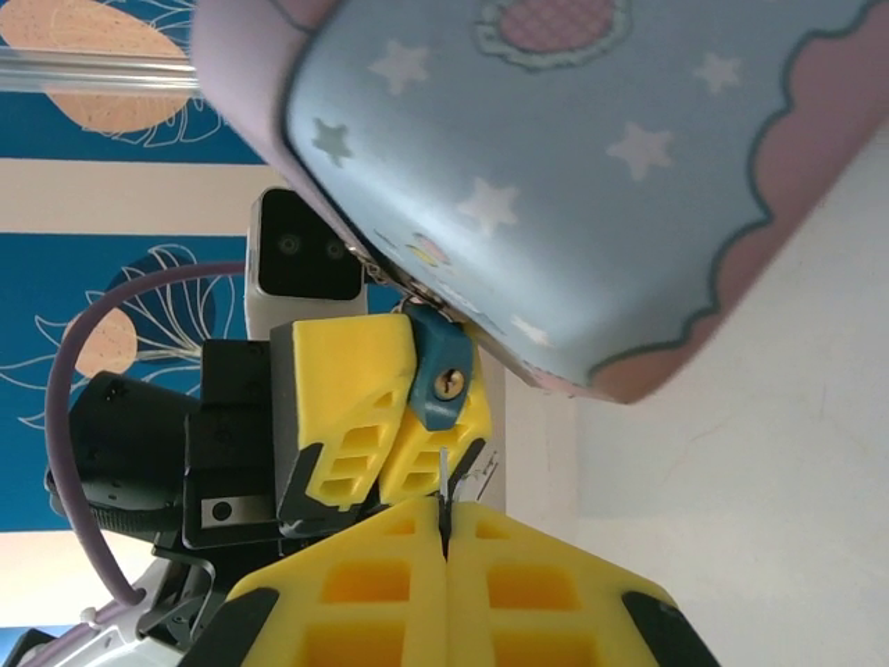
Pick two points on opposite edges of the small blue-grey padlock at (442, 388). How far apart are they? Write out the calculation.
Physical size ≈ 3.0 cm
Edge pixels: (437, 312), (445, 430)
Size in the image = sqrt((445 - 437)^2 + (430 - 312)^2) = 118 px
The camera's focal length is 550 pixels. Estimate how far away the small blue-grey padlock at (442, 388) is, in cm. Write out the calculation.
Depth = focal length * physical size / size in the image = 550 * 3.0 / 118 = 14.0 cm
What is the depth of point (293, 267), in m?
0.209
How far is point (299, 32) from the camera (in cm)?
6.7
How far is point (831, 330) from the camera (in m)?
0.185
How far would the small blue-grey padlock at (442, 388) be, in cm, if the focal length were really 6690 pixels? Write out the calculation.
Depth = focal length * physical size / size in the image = 6690 * 3.0 / 118 = 170.1 cm
